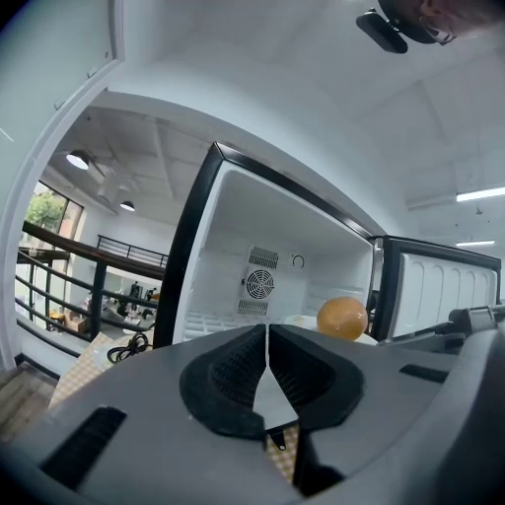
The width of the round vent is 3.2 inches.
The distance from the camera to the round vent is 15.9 inches.
